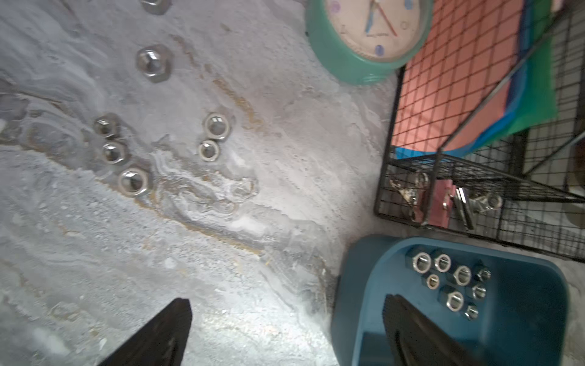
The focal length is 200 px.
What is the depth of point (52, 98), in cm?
17.6
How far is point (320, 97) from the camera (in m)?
0.222
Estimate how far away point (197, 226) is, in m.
0.200
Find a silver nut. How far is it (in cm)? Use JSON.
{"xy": [155, 56], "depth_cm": 18.4}
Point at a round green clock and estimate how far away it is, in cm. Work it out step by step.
Pixel: (366, 36)
Endpoints: (310, 42), (423, 42)
Size in pixels = 423 - 310 = 113 px
True size ≈ 11.3 cm
Depth = focal length * true size / size in pixels = 200 * 11.3 / 113 = 20.0 cm
